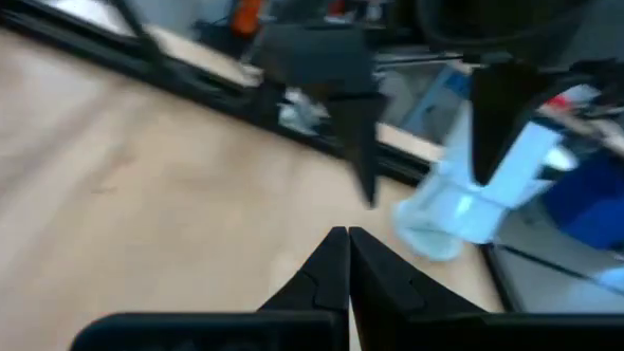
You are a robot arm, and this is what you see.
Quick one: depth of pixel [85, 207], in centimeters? 29.6
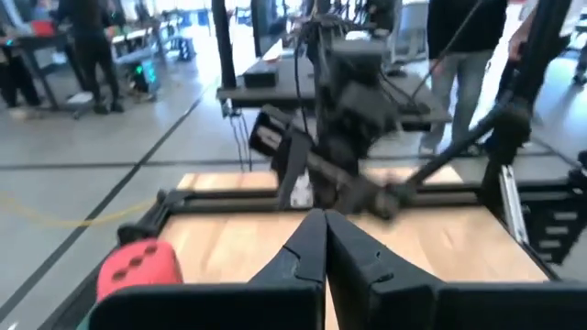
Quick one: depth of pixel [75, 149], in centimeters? 278.7
